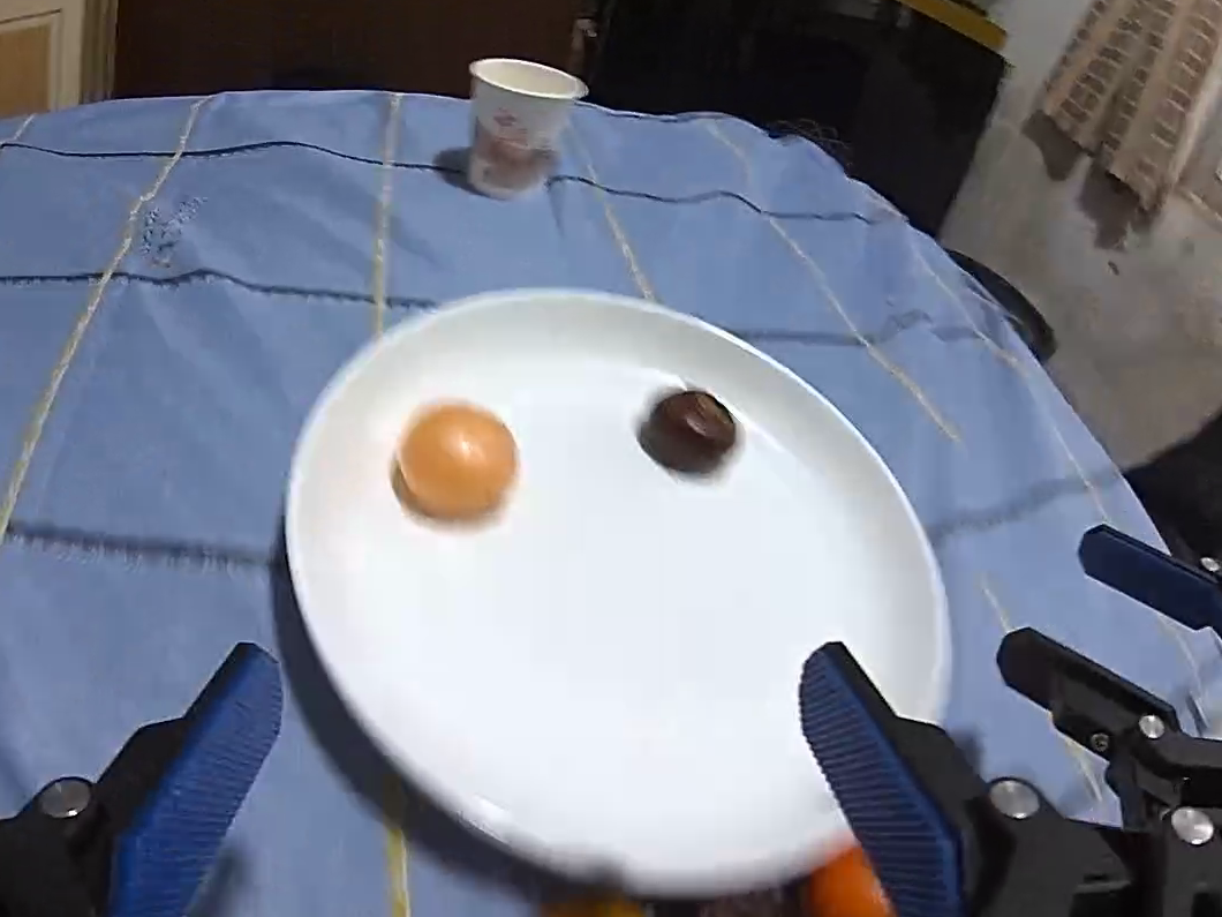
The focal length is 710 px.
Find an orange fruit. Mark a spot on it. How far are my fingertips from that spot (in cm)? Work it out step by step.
Where the fingertips would meet: at (537, 649), depth ~ 13.1 cm
Orange fruit: at (458, 460), depth ~ 25.2 cm
Ahead = object depth - fingertip depth = 25.2 - 13.1 = 12.1 cm
Right of the fingertips ~ -2.8 cm
Down from the fingertips ~ -3.6 cm
Straight-line distance = sqrt(ahead**2 + right**2 + down**2) = sqrt(12.1**2 + (-2.8)**2 + (-3.6)**2) = 12.9 cm
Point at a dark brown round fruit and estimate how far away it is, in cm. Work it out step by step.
Pixel: (688, 431)
Edges: (651, 408), (726, 456)
Size in the image = sqrt((726 - 651)**2 + (456 - 408)**2) = 89 px
Physical size ~ 3.9 cm
Depth = focal length * physical size / size in the image = 710 * 3.9 / 89 = 31.1 cm
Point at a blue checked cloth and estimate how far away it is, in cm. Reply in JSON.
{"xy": [112, 351], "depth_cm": 29.2}
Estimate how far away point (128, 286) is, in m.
0.322
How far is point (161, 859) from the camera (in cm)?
6.7
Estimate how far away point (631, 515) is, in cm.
28.9
